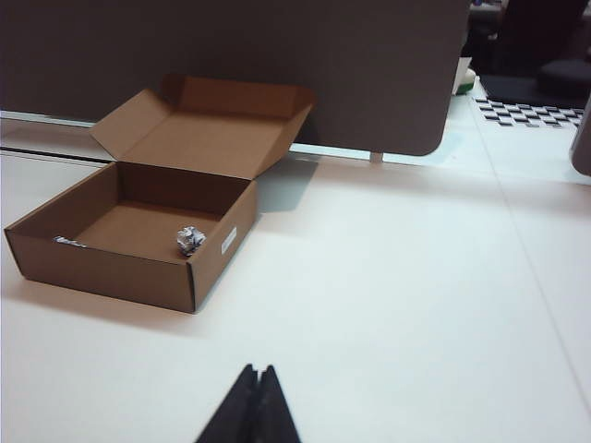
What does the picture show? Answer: The picture shows an open cardboard box on a white tabletop in front of a dark panel.
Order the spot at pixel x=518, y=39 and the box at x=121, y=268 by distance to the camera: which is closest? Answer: the box at x=121, y=268
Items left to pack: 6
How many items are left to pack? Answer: There are 6 items left to pack.
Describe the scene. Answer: An open brown cardboard box sits on a white table, with a crumpled silvery object inside it. Dark panels stand behind the box, and a black-and-white checkered pattern is visible at the upper right. A dark pointed gripper tip shows at the bottom edge.
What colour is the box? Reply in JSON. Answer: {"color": "brown"}
